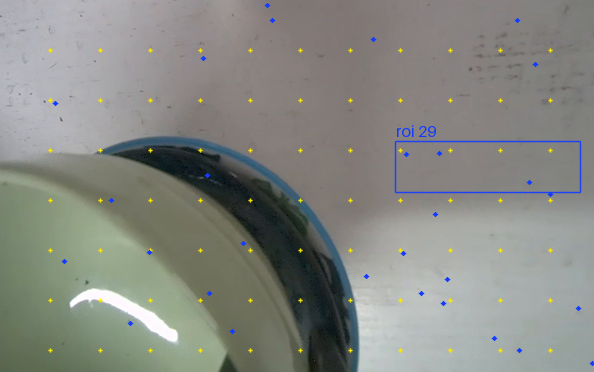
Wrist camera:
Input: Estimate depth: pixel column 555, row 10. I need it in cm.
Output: 13.9
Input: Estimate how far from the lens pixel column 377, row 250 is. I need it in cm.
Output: 16.5
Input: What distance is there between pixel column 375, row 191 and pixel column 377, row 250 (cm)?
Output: 2.5
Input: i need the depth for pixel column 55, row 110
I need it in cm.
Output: 17.2
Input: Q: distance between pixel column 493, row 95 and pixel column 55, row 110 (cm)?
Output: 20.4
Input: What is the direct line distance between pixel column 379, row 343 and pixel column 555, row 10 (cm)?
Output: 15.1
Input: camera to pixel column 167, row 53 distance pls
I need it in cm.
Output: 16.0
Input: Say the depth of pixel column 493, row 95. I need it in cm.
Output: 14.7
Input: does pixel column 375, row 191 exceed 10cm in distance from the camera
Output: yes
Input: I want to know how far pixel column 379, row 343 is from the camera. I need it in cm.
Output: 17.3
